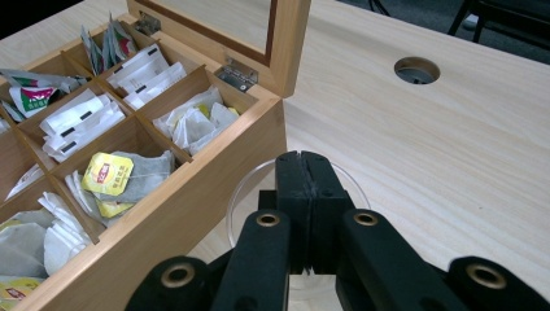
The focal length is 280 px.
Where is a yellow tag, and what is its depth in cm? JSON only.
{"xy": [105, 178], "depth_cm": 19.9}
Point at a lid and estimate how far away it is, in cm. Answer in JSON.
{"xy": [257, 46], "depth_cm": 22.0}
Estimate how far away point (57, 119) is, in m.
0.233
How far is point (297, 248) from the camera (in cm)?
8.2
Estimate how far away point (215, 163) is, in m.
0.190
